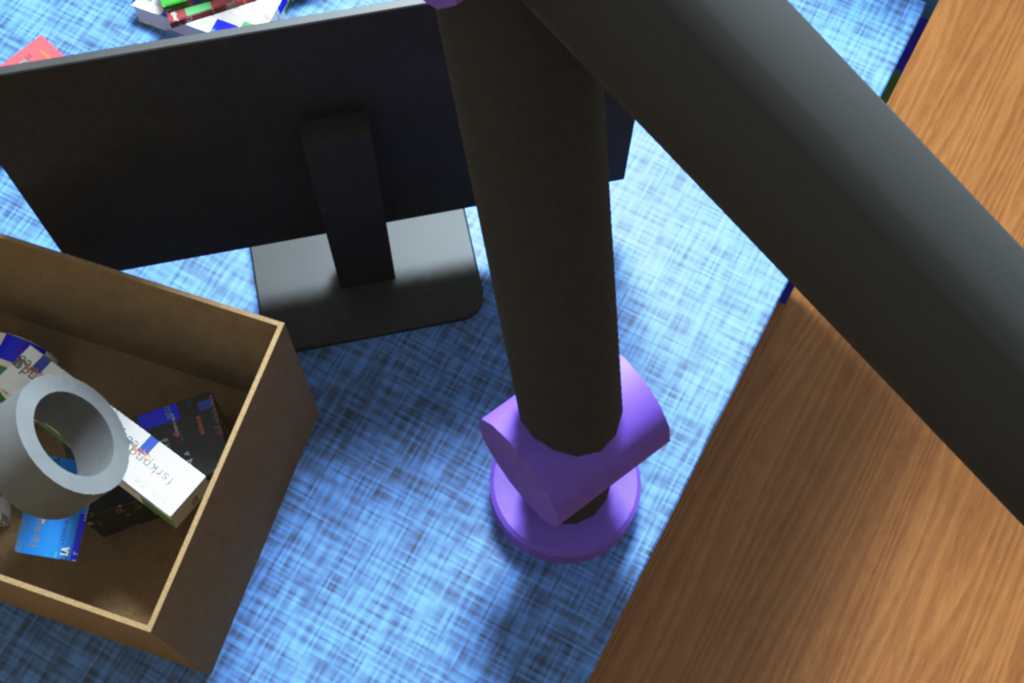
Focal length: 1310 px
(1) Give the depth of the monitor near (269, 164) relative to the camera. Spell it out.
Solution: one hundred eleven centimetres
(2) What's the camera's distance to the spot at pixel (62, 328)? Spell it out.
Solution: one hundred twenty-seven centimetres
(3) which is nearer, the spot at pixel (665, 399) or the spot at pixel (1018, 589)
Solution: the spot at pixel (665, 399)
(4) What distance is the spot at pixel (670, 309) from the camera at? Spell it out.
Solution: one hundred thirty centimetres
(5) Say how far the spot at pixel (778, 35) is from the monitor near (269, 164). Spell it out.
Solution: sixty-five centimetres
(6) Compared with the spot at pixel (612, 202), is the spot at pixel (778, 35) closer to the camera? Yes or no?
Solution: yes
(7) From where this photo was taken, how far away is the spot at pixel (387, 653)? Spell it out.
Solution: one hundred seventeen centimetres
